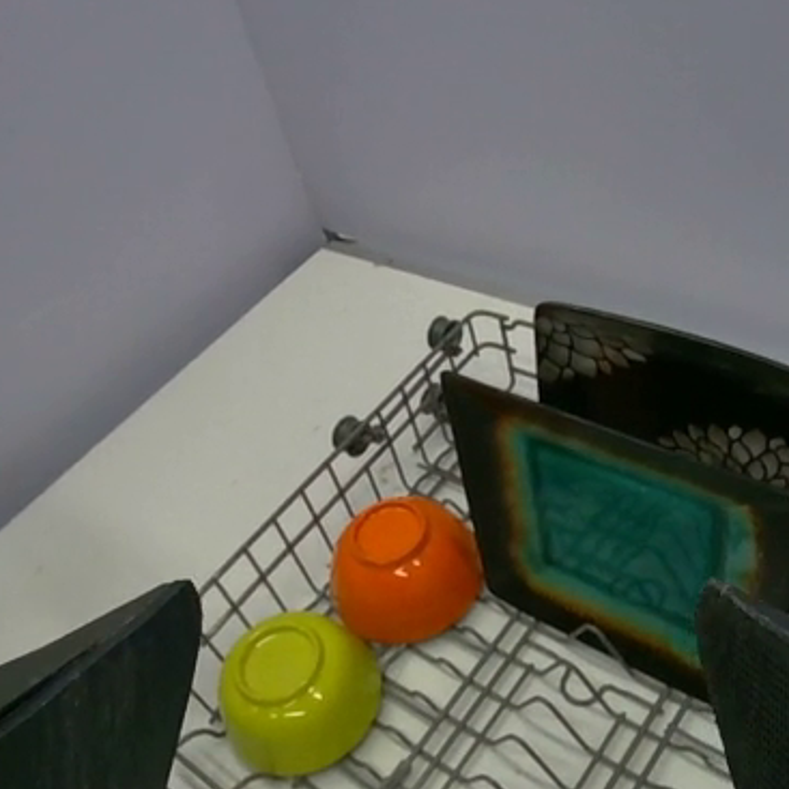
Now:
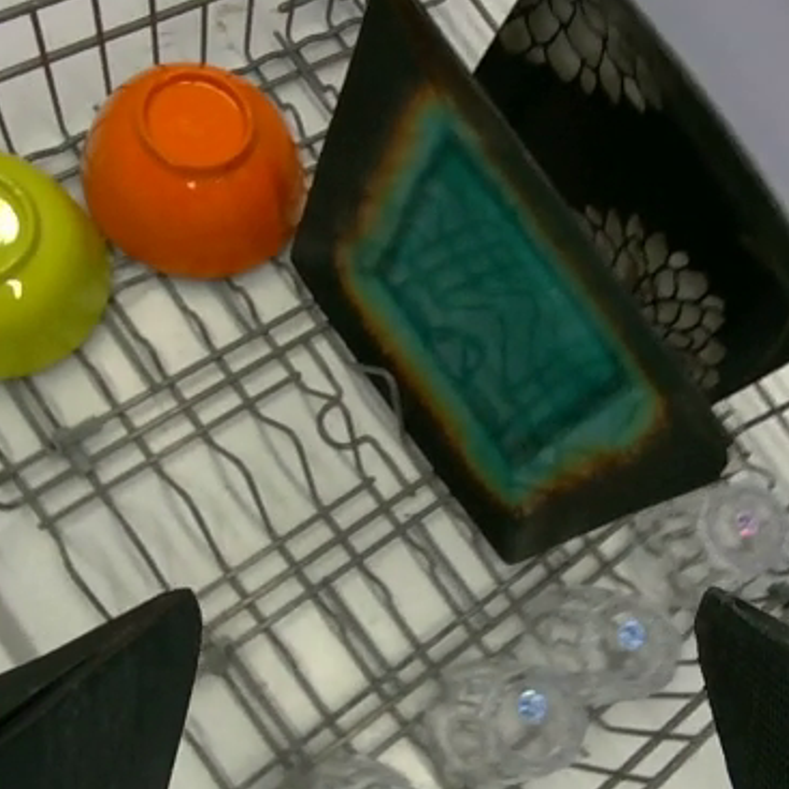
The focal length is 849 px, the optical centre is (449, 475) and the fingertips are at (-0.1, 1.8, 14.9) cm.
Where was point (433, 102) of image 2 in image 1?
[509, 427]
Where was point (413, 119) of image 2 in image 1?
[505, 444]
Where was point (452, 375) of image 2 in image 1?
[640, 604]
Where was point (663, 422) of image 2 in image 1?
[757, 521]
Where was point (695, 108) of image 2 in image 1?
[671, 339]
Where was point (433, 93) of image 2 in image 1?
[506, 422]
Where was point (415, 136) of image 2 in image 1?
[512, 452]
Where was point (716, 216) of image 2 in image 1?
[733, 389]
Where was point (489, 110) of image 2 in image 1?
[550, 412]
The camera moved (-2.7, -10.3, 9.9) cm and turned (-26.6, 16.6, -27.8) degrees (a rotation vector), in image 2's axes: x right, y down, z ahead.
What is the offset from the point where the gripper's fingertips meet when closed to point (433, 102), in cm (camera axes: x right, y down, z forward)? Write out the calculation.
Match in image 1: (509, 427)
Lens distortion: small
Without the rotation = (509, 427) rotated by (26.6, -16.6, 27.8) degrees = (382, -26)
Parallax in y = -26 − 102 = -128 px
Pixels from centre = -26 − 475 = -501 px
Depth = (focal length × move down − pixels from centre × move ahead) / parallax = (849 × (-10.3) − (-501) × 9.9) / (-128) = (-8744.7 − (-4959.9)) / (-128) = -3784.8 / (-128) = 29.6 cm
Right of the camera = (x − centre x) × depth / focal length = (433 − 449) × 29.6 / 849 = -0.6 cm
Down from the camera = (y − centre y) × depth / focal length = (102 − 475) × 29.6 / 849 = -13.0 cm
From the fingertips = (right, down, depth) − fingertips = (-0.6, -13.0, 29.6) − (-0.1, 1.8, 14.9) = (-0.5, -14.8, 14.7) cm
Would closing now pinch that exact spot? no
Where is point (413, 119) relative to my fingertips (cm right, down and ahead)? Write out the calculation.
Match in image 1: (505, 444)
Lens distortion: small
Without the rotation = (505, 444) rotated by (26.6, -16.6, 27.8) degrees = (368, -9)
Parallax in y = -9 − 119 = -128 px
Pixels from centre = -9 − 475 = -484 px
Depth = (focal length × move down − pixels from centre × move ahead) / parallax = (849 × (-10.3) − (-484) × 9.9) / (-128) = (-8744.7 − (-4791.6)) / (-128) = -3953.1 / (-128) = 30.9 cm
Right of the camera = (x − centre x) × depth / focal length = (413 − 449) × 30.9 / 849 = -1.3 cm
Down from the camera = (y − centre y) × depth / focal length = (119 − 475) × 30.9 / 849 = -13.0 cm
From the fingertips = (right, down, depth) − fingertips = (-1.3, -13.0, 30.9) − (-0.1, 1.8, 14.9) = (-1.2, -14.8, 16.0) cm
Would closing now pinch that exact spot? no
